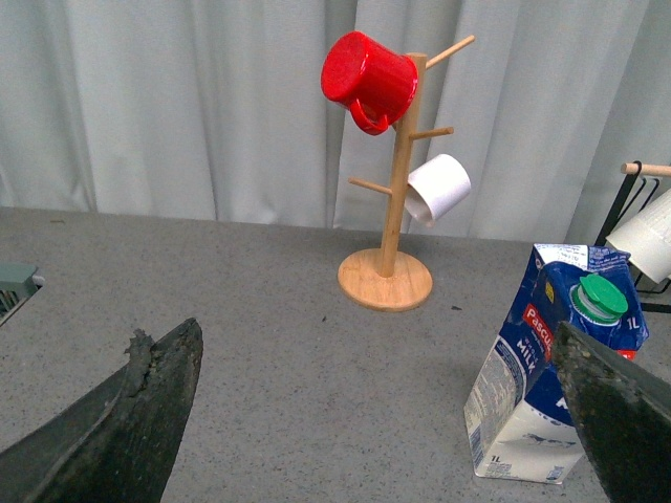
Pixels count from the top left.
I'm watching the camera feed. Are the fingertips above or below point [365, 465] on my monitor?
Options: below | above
above

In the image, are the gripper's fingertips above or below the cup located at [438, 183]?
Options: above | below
below

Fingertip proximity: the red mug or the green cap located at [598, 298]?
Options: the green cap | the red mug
the green cap

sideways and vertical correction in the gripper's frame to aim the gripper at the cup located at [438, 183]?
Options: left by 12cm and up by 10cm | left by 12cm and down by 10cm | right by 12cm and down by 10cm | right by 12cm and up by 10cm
right by 12cm and down by 10cm

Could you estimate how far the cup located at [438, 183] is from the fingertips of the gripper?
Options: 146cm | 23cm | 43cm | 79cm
43cm

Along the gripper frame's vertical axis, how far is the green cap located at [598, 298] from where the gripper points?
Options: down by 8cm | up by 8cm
down by 8cm

